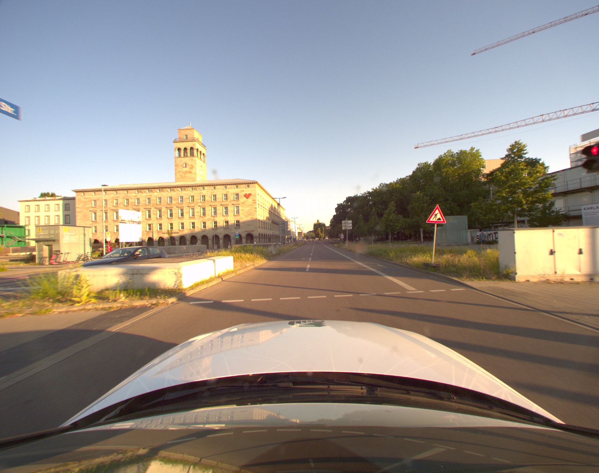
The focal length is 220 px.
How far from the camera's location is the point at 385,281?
806 centimetres

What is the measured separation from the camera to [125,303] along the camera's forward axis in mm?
5378

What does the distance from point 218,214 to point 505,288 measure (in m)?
71.1

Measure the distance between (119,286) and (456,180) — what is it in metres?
76.2

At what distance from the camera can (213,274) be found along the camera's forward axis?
8172mm

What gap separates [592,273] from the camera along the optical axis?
718cm

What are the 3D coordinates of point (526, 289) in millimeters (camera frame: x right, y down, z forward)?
(6316, 1523, 6357)

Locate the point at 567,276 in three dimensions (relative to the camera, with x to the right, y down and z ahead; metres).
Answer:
(8.48, 1.32, 7.21)

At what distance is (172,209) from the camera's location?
70043 mm

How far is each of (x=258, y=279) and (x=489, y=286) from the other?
305 inches

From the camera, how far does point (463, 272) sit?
8847mm

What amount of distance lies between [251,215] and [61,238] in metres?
46.0

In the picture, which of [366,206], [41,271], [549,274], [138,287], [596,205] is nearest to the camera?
[138,287]

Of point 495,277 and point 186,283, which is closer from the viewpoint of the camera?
point 186,283

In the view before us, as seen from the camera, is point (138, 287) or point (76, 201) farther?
point (76, 201)

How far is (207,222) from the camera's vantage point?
69494mm

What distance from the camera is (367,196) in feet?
206

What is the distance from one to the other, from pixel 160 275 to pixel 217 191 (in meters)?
68.6

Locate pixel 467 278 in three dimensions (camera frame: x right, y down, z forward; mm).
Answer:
(5767, 1500, 7905)

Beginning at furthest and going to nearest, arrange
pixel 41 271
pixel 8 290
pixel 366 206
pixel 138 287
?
pixel 366 206 → pixel 41 271 → pixel 8 290 → pixel 138 287

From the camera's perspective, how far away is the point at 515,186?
1044 cm

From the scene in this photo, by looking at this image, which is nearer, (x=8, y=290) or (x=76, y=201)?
(x=8, y=290)

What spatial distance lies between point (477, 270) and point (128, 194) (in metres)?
89.0
